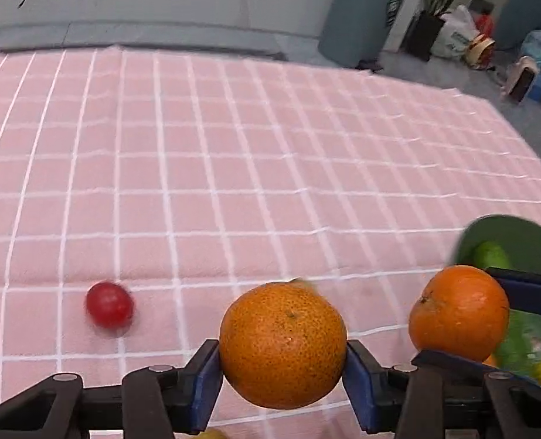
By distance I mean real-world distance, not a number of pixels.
**How far is the point at 82,414 located from the point at 107,212?**
About 24.0 cm.

**Give me the range from the camera to the point at 82,414.**
About 8.5 cm.

**Find the depth of the point at 109,189.**
About 32.3 cm.

